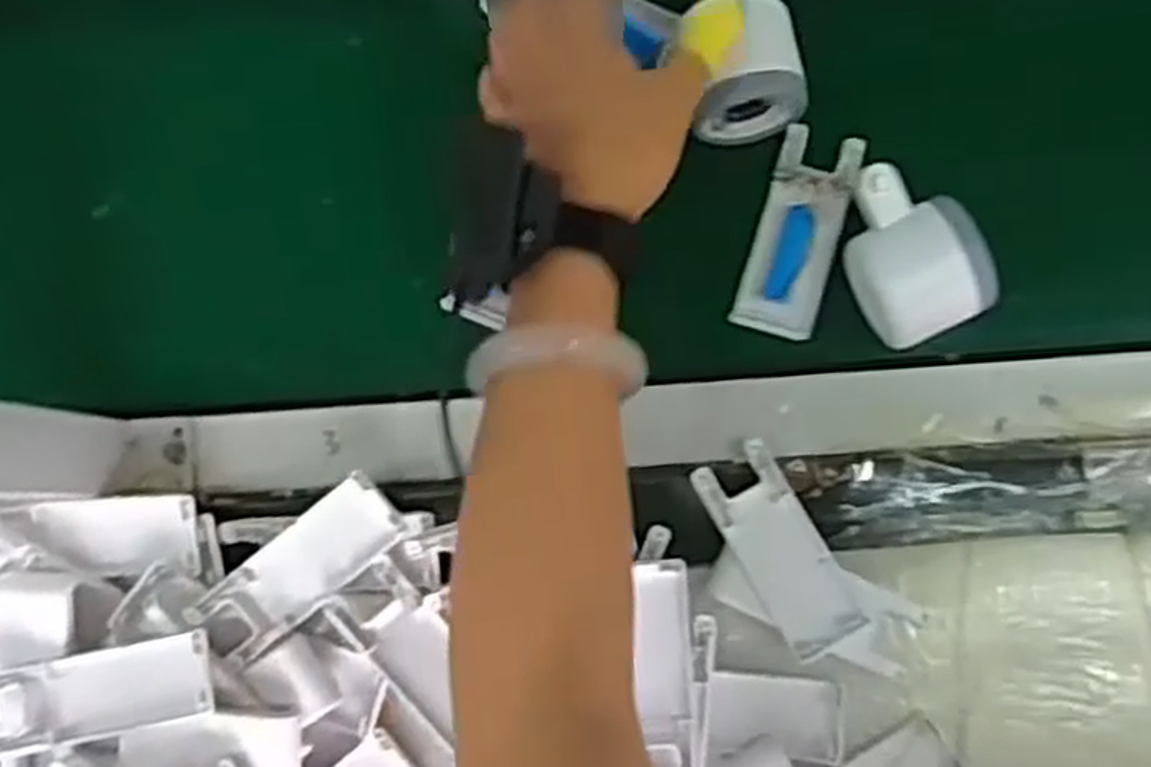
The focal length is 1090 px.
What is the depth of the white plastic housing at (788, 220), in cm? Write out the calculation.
Endpoints: (849, 138), (787, 341)
True span ≈ 10.8 cm
Span in the image = √((849 − 787)² + (341 − 138)²) = 212 px
Distance = focal length × true span / span in the image = 1090 × 10.8 / 212 = 55.5 cm
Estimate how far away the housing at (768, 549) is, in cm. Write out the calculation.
Endpoints: (705, 467), (827, 653)
True span ≈ 10.6 cm
Span in the image = √((827 − 705)² + (653 − 467)²) = 222 px
Distance = focal length × true span / span in the image = 1090 × 10.6 / 222 = 52.0 cm
